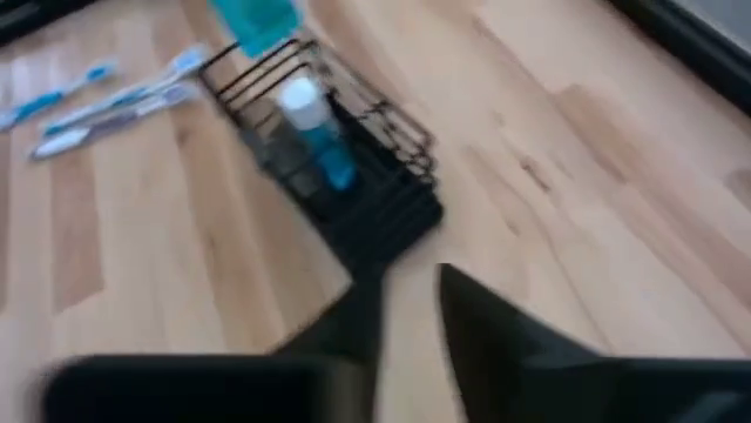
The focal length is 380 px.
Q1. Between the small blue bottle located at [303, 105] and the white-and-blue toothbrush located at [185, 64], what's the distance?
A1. Roughly 26.1 cm.

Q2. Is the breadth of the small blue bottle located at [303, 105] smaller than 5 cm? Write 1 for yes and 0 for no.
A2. 1

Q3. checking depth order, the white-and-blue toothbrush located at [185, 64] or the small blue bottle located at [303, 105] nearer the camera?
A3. The small blue bottle.

